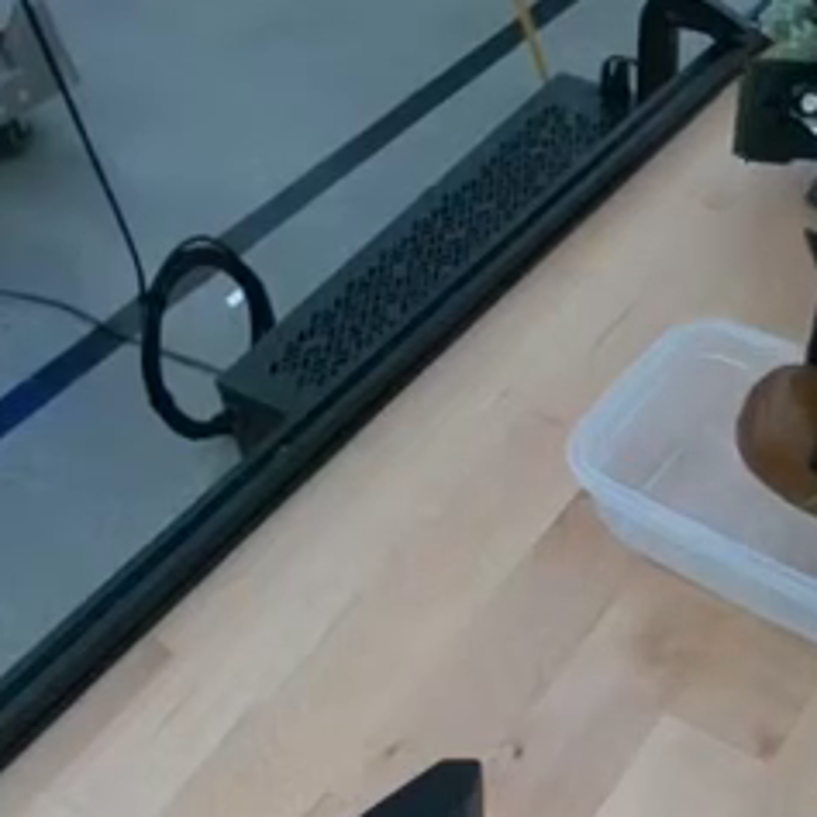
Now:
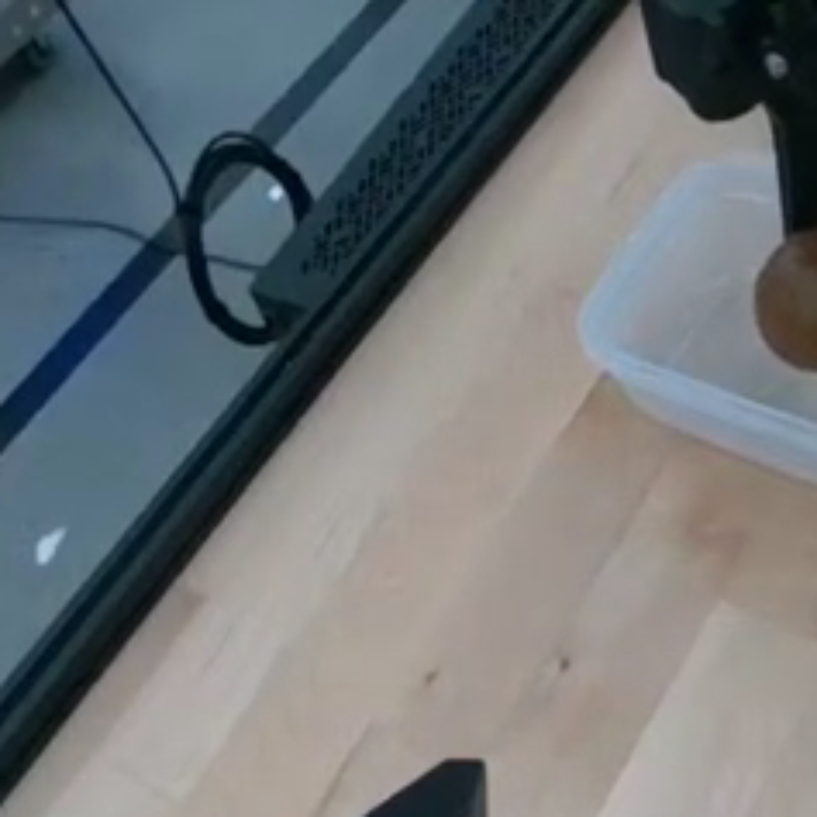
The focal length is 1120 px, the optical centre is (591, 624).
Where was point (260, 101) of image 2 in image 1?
[233, 213]
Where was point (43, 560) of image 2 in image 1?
out of view
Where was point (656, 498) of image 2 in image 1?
[617, 613]
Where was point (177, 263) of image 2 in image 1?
[127, 349]
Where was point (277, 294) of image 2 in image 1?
[244, 390]
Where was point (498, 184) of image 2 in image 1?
[493, 318]
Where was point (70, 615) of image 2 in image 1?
[41, 653]
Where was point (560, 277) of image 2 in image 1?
[544, 407]
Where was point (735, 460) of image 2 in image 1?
[691, 588]
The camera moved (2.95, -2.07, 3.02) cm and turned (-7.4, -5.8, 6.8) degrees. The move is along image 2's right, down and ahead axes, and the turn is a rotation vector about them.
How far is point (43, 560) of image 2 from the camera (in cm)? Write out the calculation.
In image 1: out of view, so can't triangulate
Depth ≈ 154.1 cm
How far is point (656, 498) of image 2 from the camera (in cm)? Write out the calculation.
In image 1: (617, 613)
Lens distortion: small
With the camera's turn undone = (617, 613) rotated by (7.4, 5.8, -6.8) degrees = (722, 457)
Parallax in x = 722 − 656 = 66 px
Pixels from centre = 722 − 591 = 131 px
Depth = (focal length × move right − pixels from centre × move ahead) / parallax = (1120 × 2.95 − 131 × 3.02) / 66 = (3304 − 395.62) / 66 = 2908.38 / 66 = 44.1 cm
